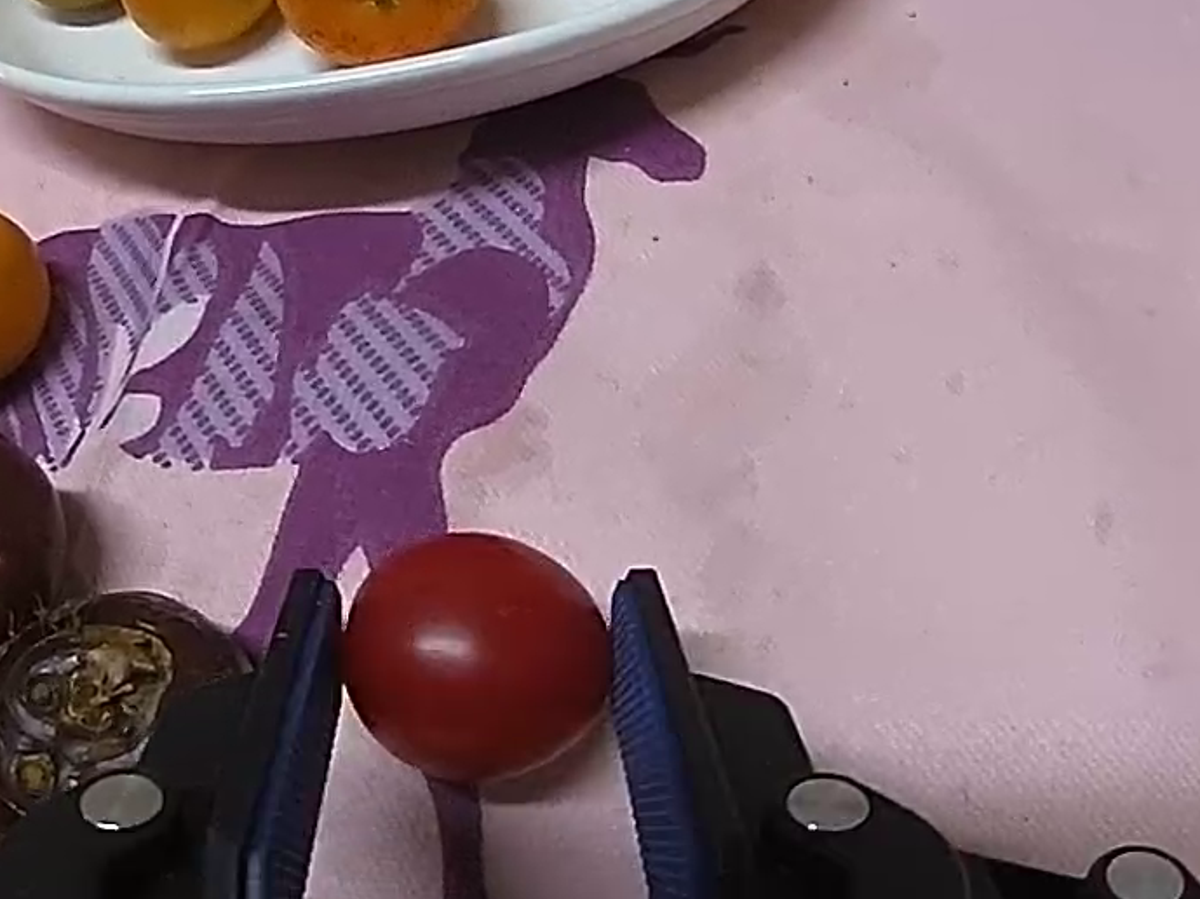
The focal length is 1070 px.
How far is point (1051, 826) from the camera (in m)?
0.112
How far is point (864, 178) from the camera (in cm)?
18.5
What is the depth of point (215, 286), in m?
0.196
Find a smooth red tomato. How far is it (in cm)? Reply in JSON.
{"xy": [474, 650], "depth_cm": 11.2}
